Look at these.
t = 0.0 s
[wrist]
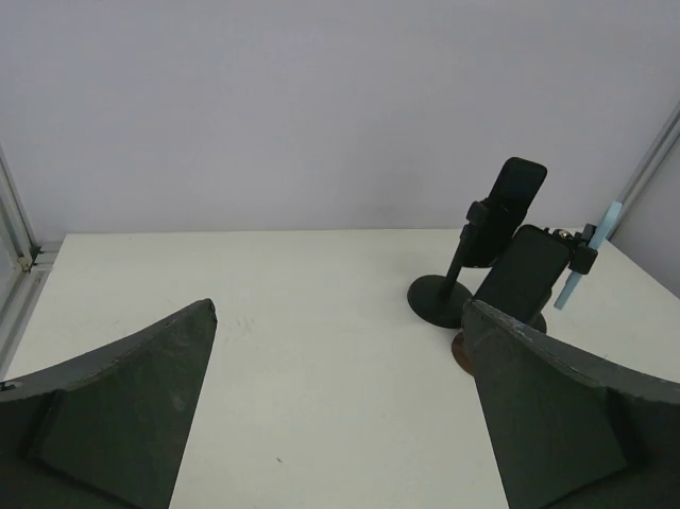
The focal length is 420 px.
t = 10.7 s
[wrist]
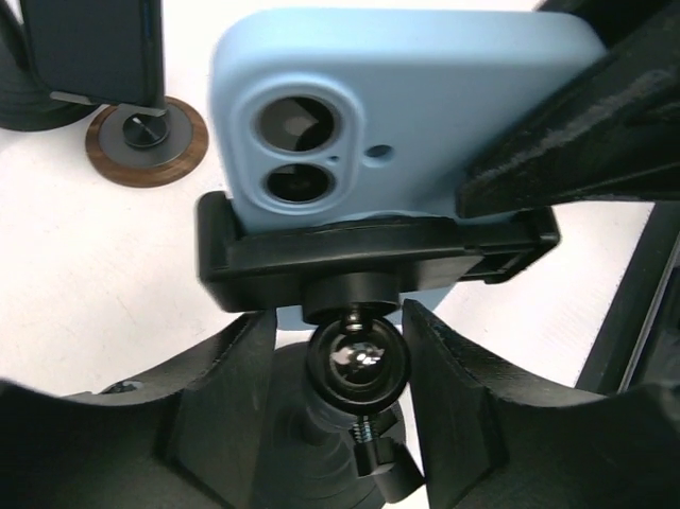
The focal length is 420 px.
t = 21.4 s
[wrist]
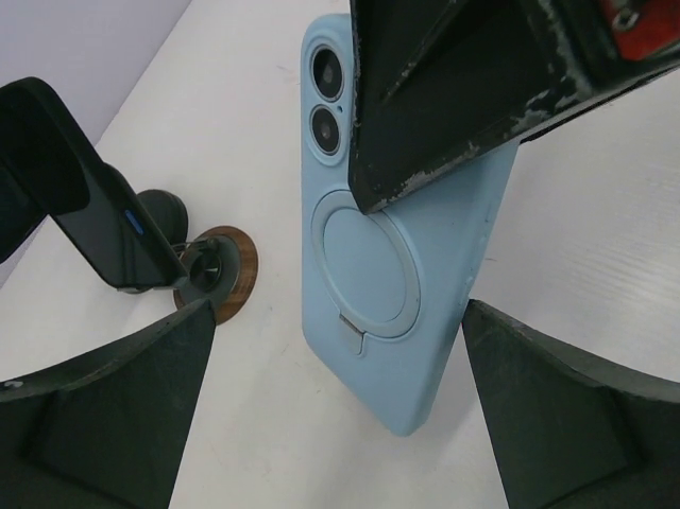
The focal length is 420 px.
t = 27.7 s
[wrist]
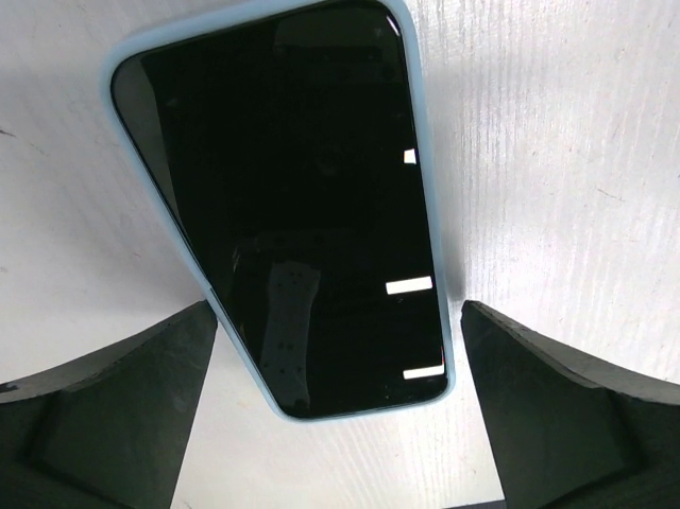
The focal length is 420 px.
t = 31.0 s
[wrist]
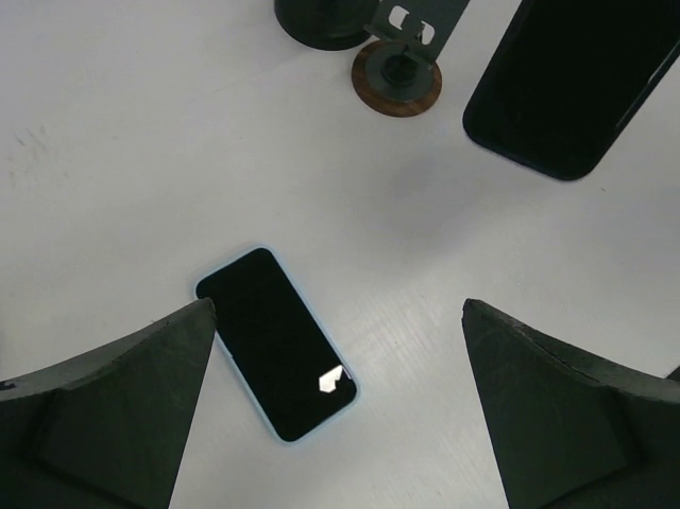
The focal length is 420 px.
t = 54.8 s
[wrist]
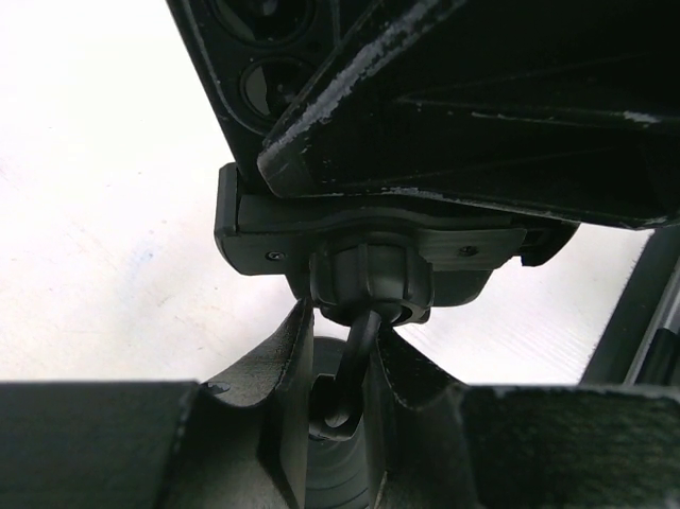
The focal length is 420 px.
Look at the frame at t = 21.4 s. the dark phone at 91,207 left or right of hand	Left.
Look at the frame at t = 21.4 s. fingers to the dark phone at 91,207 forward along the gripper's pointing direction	5 inches.
